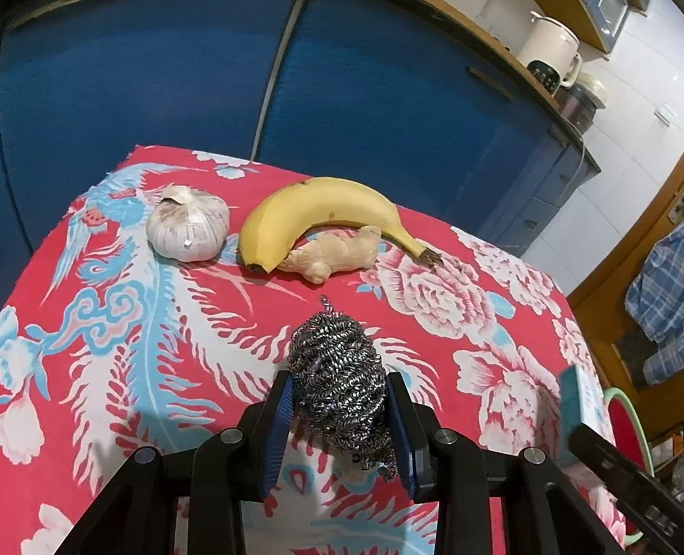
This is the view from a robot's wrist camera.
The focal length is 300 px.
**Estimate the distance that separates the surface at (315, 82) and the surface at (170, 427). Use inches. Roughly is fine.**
approximately 16 inches

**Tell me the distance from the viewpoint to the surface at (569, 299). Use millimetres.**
approximately 1003 millimetres

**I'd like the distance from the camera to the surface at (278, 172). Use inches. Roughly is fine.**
approximately 11 inches

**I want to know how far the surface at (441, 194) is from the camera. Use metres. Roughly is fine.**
approximately 0.63 metres

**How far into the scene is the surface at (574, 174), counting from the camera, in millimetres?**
approximately 805 millimetres

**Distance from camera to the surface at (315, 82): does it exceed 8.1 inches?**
yes

